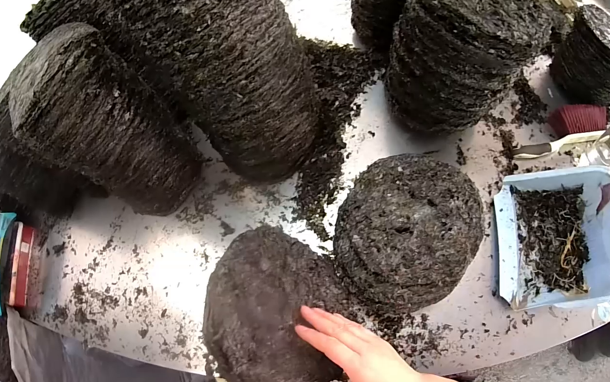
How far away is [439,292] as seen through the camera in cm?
36.6

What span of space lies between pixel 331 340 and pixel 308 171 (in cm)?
33.8

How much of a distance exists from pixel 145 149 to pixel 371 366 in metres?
0.45

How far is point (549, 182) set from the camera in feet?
1.37

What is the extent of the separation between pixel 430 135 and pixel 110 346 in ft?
2.60

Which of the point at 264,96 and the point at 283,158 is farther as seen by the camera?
the point at 283,158

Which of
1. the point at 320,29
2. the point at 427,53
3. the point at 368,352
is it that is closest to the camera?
the point at 368,352

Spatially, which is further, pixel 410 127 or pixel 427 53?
pixel 410 127

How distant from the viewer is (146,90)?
0.41 meters

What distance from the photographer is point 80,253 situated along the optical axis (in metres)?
0.57

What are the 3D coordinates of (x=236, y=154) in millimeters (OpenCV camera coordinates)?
(-113, -60, 482)

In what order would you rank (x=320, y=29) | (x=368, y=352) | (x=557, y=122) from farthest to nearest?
(x=320, y=29)
(x=557, y=122)
(x=368, y=352)

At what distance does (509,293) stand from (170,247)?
630 millimetres

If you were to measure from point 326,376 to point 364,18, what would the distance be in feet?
2.20

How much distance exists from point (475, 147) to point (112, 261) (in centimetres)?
80.9

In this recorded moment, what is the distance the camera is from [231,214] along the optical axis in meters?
0.55

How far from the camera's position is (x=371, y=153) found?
1.811ft

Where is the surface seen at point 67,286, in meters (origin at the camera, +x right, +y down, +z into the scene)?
(-0.596, 0.239, 0.542)

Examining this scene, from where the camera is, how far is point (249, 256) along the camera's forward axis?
30.3cm

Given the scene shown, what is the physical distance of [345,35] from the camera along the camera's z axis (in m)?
0.69

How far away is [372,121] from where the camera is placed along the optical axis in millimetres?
579

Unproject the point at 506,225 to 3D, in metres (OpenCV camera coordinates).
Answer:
(0.357, 0.058, 0.435)
